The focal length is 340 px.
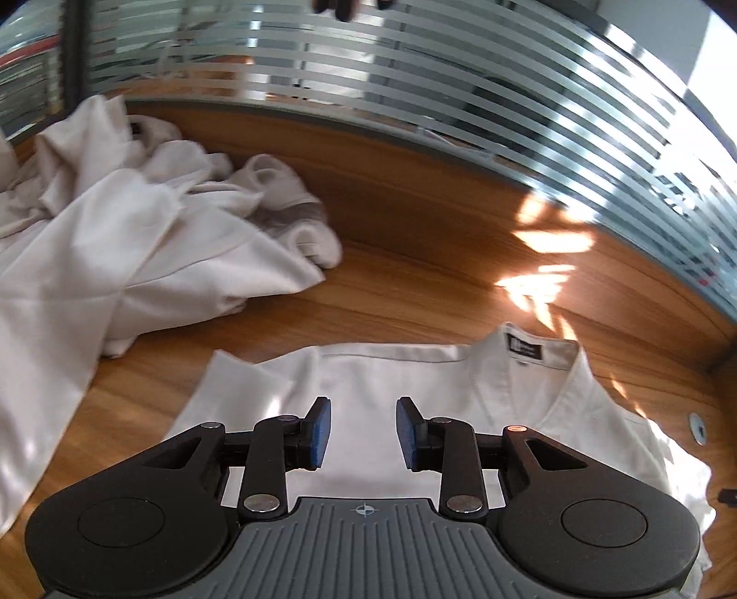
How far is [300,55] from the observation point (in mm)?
261

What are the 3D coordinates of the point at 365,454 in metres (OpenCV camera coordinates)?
(0.000, 0.097, 0.233)

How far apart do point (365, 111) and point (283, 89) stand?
0.087 metres

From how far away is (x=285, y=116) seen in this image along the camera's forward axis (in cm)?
30.4

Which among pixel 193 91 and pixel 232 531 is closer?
pixel 232 531

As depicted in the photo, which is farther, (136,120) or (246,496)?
(136,120)

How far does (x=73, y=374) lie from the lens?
19.5 cm

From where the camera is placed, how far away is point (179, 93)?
29.2cm

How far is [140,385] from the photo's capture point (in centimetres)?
22.2

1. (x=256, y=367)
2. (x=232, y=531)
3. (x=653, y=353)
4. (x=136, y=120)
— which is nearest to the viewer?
(x=232, y=531)

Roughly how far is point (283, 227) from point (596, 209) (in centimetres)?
34.2

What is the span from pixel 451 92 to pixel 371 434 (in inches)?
12.15

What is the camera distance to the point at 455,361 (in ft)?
0.990

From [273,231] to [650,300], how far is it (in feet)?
1.658

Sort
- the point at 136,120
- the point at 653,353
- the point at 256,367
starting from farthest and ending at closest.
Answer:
the point at 653,353
the point at 136,120
the point at 256,367

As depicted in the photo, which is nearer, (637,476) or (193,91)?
(637,476)

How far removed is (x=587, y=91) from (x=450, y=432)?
34.8 centimetres

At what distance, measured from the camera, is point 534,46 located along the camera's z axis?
0.216 meters

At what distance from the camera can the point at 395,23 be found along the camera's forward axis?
22.8cm

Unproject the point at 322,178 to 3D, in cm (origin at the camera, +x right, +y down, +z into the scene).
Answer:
(-4.6, -15.0, 34.9)

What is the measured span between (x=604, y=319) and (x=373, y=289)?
0.346 meters

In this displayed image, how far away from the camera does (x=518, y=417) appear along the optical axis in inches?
11.06

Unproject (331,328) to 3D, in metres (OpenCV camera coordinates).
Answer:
(-0.030, 0.009, 0.308)
